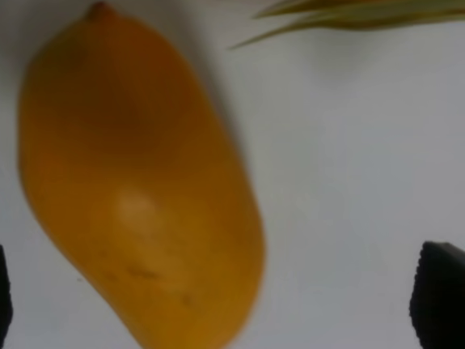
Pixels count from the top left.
the mango at pixel [133, 179] relative to gripper (m):
left by 0.02 / up by 0.02 / forward by 0.02
